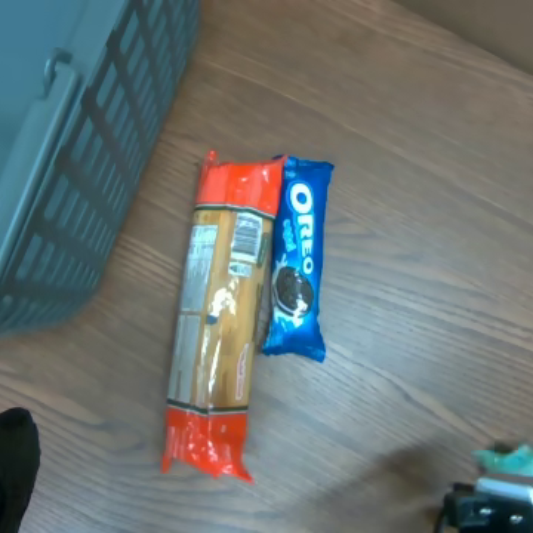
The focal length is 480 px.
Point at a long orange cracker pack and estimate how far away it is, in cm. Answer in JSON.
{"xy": [240, 185], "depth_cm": 44.3}
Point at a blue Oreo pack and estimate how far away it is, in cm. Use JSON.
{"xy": [296, 338], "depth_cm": 44.1}
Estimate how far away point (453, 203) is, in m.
0.51
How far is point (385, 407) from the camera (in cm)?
47.0
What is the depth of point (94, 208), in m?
0.34
